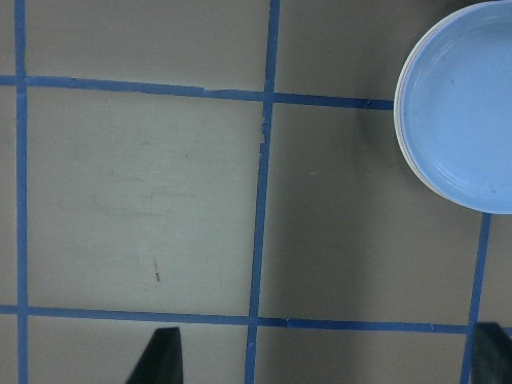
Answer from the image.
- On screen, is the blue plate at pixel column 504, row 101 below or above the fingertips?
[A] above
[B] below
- [A]
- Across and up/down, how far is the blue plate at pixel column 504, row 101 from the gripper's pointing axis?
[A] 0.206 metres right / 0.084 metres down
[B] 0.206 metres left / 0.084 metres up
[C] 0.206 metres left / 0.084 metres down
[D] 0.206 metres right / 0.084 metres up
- [D]
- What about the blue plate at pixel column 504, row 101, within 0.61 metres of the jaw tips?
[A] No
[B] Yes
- [B]
